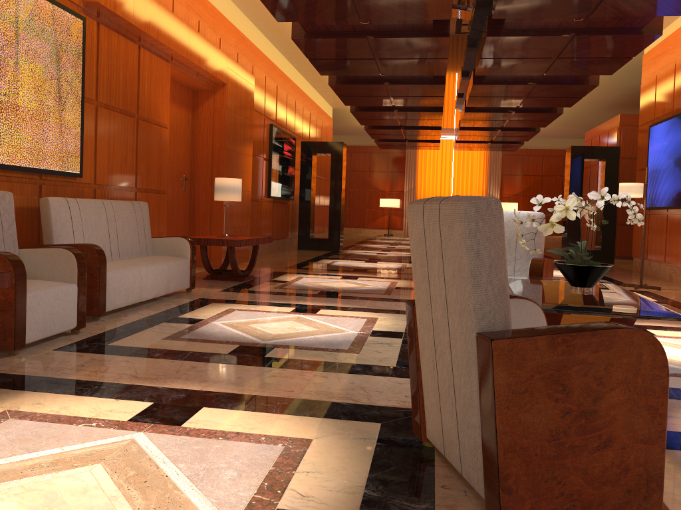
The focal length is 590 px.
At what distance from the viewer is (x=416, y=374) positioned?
2.23 meters

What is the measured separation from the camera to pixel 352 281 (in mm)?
7654

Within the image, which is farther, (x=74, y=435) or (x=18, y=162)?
(x=18, y=162)

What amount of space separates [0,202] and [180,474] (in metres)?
2.73

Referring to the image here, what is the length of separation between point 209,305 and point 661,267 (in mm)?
7710

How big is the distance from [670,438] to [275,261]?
8.11m

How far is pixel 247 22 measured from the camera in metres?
10.1

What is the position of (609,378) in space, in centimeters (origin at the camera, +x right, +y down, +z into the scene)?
(76, 42, 167)

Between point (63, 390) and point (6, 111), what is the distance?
2589mm

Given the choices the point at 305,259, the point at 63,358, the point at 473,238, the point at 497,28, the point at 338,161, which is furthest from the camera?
the point at 338,161

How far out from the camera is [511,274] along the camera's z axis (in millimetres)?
4954

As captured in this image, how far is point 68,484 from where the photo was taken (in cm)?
188

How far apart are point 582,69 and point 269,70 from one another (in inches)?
223

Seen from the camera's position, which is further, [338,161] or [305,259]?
[338,161]

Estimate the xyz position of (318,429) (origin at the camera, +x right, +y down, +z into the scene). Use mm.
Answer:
(-92, 818, 2433)

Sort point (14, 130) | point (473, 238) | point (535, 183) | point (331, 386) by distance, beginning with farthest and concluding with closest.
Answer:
1. point (535, 183)
2. point (14, 130)
3. point (331, 386)
4. point (473, 238)

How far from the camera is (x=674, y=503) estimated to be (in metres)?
1.90

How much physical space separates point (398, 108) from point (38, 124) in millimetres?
9902

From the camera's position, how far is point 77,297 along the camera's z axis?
13.1 ft

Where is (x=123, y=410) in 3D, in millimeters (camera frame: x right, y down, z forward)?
(-950, 783, 2578)

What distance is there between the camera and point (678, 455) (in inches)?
90.1

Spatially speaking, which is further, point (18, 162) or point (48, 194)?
point (48, 194)

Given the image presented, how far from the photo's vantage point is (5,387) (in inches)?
112
